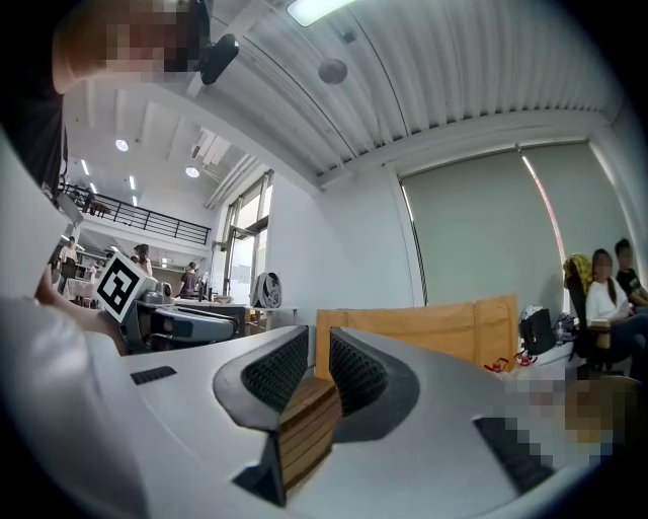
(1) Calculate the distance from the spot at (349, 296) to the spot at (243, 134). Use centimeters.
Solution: 211.1 centimeters
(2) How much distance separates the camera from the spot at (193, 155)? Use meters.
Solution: 3.184 meters
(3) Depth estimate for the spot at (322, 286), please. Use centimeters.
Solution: 192.2 centimeters
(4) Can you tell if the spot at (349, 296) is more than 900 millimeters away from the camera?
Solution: Yes
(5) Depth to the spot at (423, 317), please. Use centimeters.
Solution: 114.8 centimeters
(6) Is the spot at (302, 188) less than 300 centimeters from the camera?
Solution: Yes
